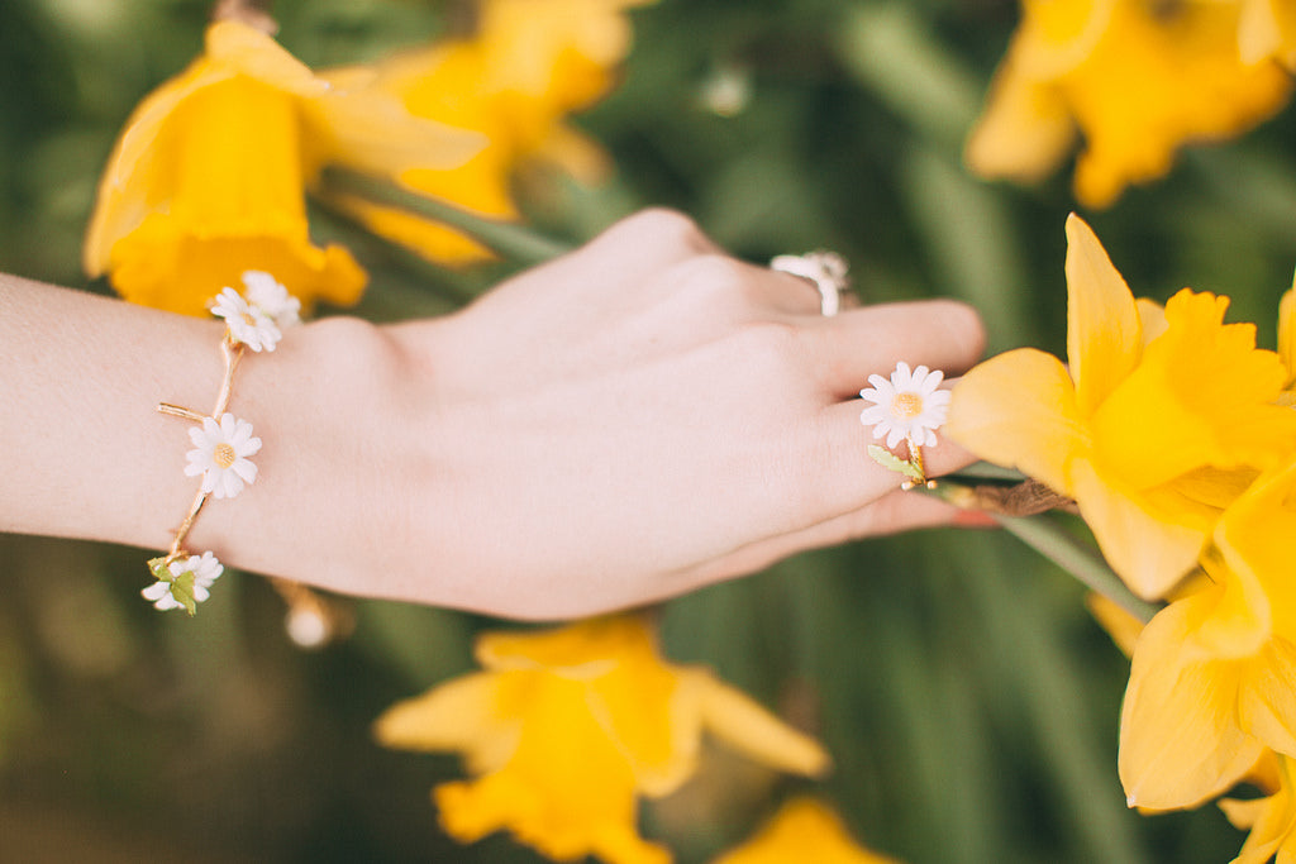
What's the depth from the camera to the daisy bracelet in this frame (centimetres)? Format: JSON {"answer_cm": 18.9}
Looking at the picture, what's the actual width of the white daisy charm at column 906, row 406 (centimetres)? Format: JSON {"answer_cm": 1.6}
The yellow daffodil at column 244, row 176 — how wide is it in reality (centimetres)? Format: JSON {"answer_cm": 7.2}
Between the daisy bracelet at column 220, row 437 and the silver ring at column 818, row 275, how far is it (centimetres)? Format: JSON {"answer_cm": 13.1}
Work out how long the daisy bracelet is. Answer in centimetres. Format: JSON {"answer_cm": 6.6}
